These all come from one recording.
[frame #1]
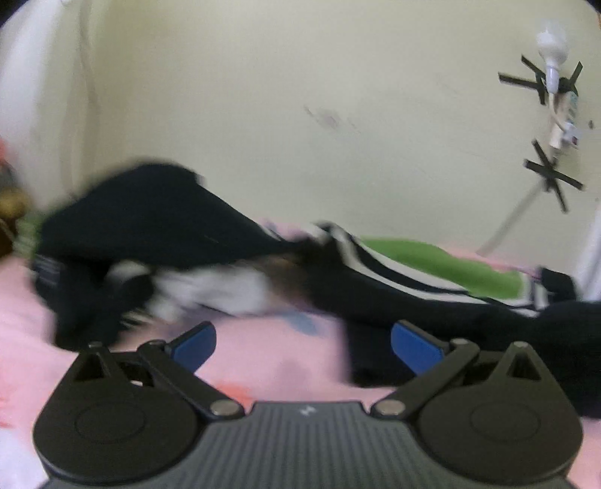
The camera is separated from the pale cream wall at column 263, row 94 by 0.453 metres.
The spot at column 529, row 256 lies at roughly 0.522 metres from the camera.
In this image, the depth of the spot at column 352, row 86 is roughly 0.434 metres.
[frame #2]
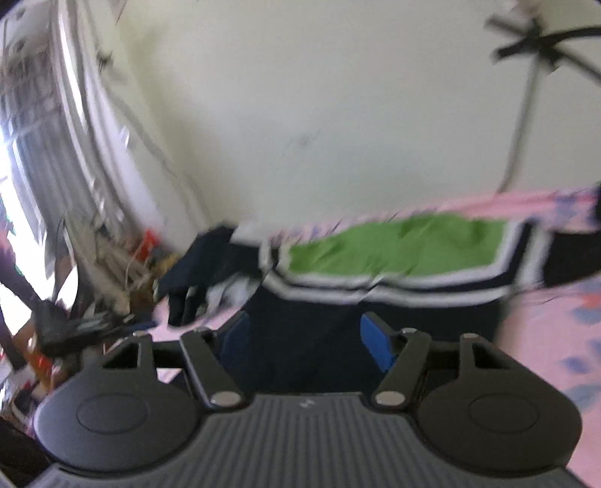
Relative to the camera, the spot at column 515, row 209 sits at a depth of 0.361 metres.
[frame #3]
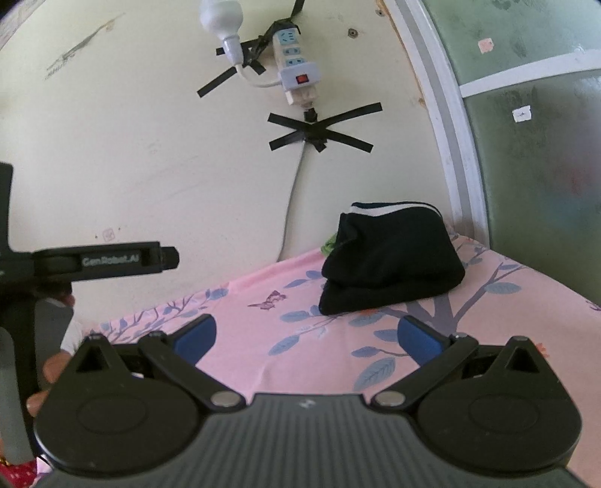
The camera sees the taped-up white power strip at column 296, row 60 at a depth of 0.376 metres.
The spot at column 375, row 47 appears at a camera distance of 0.427 metres.
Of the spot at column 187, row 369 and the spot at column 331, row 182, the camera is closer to the spot at column 187, row 369.
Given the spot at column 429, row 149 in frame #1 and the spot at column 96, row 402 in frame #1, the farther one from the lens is the spot at column 429, row 149 in frame #1.
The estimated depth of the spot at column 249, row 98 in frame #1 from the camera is 0.458 metres.
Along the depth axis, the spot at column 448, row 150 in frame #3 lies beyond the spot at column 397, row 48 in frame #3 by 0.078 metres.
